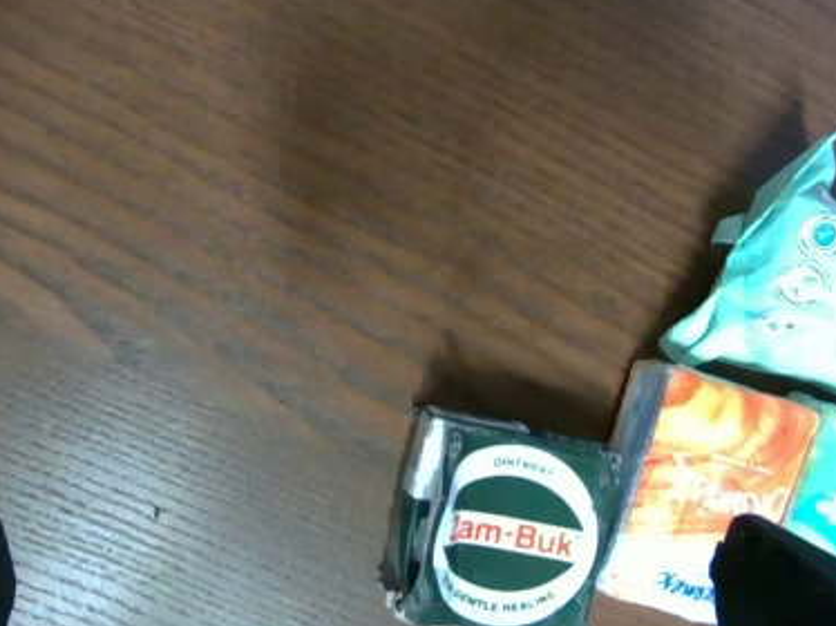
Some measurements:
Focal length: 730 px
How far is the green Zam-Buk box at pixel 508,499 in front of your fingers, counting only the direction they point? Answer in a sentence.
The gripper's remaining advance to be level with the green Zam-Buk box is 96 mm.
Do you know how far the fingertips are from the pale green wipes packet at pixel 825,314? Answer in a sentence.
The pale green wipes packet at pixel 825,314 lies roughly 184 mm from the fingertips.
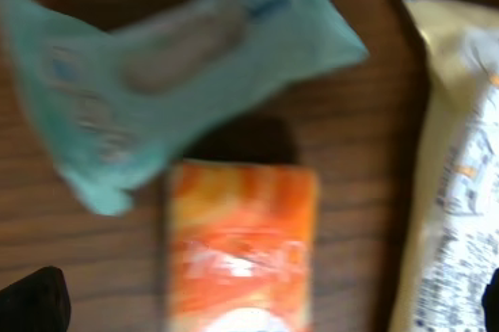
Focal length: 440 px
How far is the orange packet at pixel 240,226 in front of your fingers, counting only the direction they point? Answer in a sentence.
The gripper's remaining advance to be level with the orange packet at pixel 240,226 is 51 mm.
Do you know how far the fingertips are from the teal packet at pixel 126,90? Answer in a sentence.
The teal packet at pixel 126,90 lies roughly 79 mm from the fingertips.
